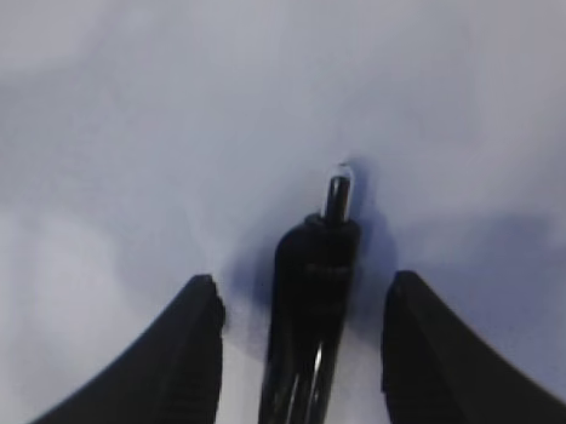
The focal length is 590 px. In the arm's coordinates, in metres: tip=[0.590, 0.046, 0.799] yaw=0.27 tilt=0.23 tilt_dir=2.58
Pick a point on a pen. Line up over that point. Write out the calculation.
Pen: at (313, 351)
Where the gripper would land: (298, 290)
Error right in the picture ≈ 0.004 m
Error up in the picture ≈ -0.009 m
Picture right, in the arm's axes = (cos(yaw), sin(yaw)) = (cos(0.27), sin(0.27)) = (0.964, 0.267)
Picture up, in the arm's axes = (-sin(yaw), cos(yaw)) = (-0.267, 0.964)
Move = error right · picture right + error up · picture up = 0.004 · (0.964, 0.267) + (-0.009) · (-0.267, 0.964) = (0.006, -0.008) m
Goal = tip + move = (0.590, 0.046) + (0.006, -0.008) = (0.596, 0.038) m
Distance to move = √(0.006² + (-0.008)²) = 0.010 m
Lined up already (within 0.02 m)? 0.010 < 0.02, so yes
